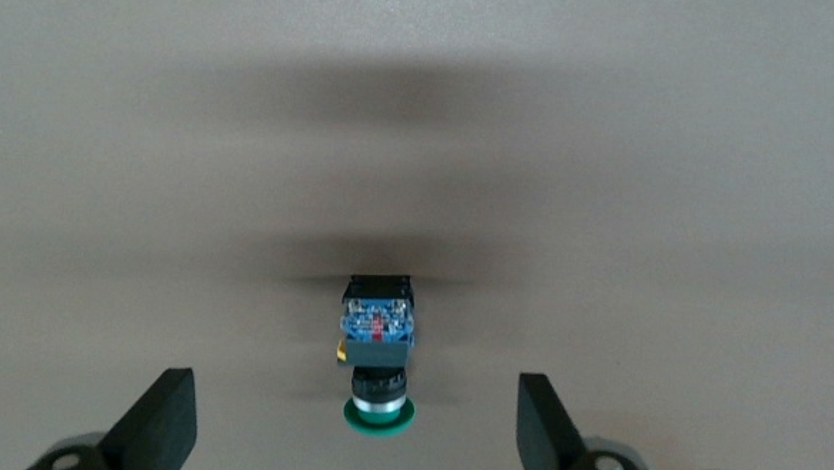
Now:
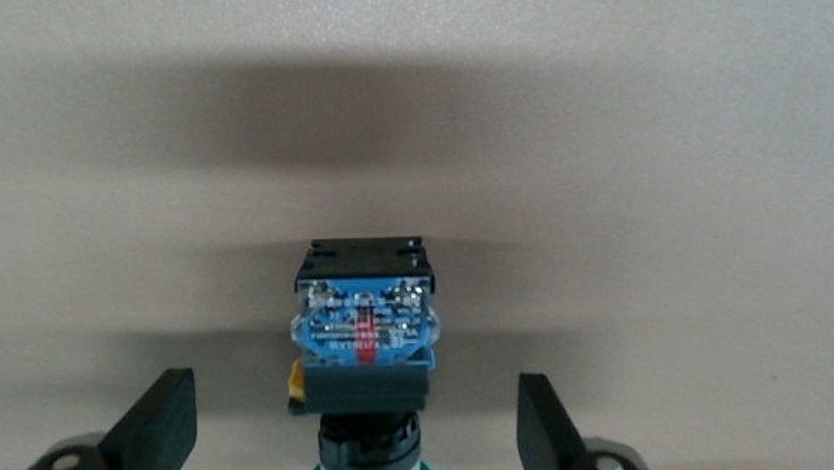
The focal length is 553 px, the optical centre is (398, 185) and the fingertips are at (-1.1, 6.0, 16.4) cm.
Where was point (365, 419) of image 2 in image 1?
[376, 369]
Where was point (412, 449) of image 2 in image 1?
[401, 387]
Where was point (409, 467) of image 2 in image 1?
[399, 396]
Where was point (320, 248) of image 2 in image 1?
[355, 280]
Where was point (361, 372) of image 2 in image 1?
[374, 346]
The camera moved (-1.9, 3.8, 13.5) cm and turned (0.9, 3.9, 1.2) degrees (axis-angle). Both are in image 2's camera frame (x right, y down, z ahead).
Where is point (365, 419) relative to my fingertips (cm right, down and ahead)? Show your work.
Same point in image 1: (376, 369)
Lens distortion: small
Corrected for the turn = (376, 369) rotated by (-0.9, -3.9, -1.2) degrees = (342, 380)
Shift in y = 380 - 419 = -39 px
Pixels from centre = 380 - 185 = 195 px
Depth = (focal length * move down - pixels from centre * move ahead) / shift = (553 * 3.8 - 195 * 13.5) / (-39) = (2101.4 - 2632.5) / (-39) = -531.1 / (-39) = 13.6 cm
Right of the camera = (x - centre x) * depth / focal length = (365 - 398) * 13.6 / 553 = -0.8 cm
Down from the camera = (y - centre y) * depth / focal length = (419 - 185) * 13.6 / 553 = 5.8 cm
Offset = (right, down, depth) - fingertips = (-0.8, 5.8, 13.6) - (-1.1, 6.0, 16.4) = (0.3, -0.2, -2.8) cm
Between the fingers? maybe
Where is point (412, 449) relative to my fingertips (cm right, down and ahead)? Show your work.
Same point in image 1: (401, 387)
Lens distortion: small
Corrected for the turn = (401, 387) rotated by (-0.9, -3.9, -1.2) degrees = (368, 398)
Shift in y = 398 - 449 = -51 px
Pixels from centre = 398 - 185 = 213 px
Depth = (focal length * move down - pixels from centre * move ahead) / shift = (553 * 3.8 - 213 * 13.5) / (-51) = (2101.4 - 2875.5) / (-51) = -774.1 / (-51) = 15.2 cm
Right of the camera = (x - centre x) * depth / focal length = (412 - 398) * 15.2 / 553 = 0.4 cm
Down from the camera = (y - centre y) * depth / focal length = (449 - 185) * 15.2 / 553 = 7.3 cm
Offset = (right, down, depth) - fingertips = (0.4, 7.3, 15.2) - (-1.1, 6.0, 16.4) = (1.5, 1.3, -1.2) cm
Between the fingers? maybe
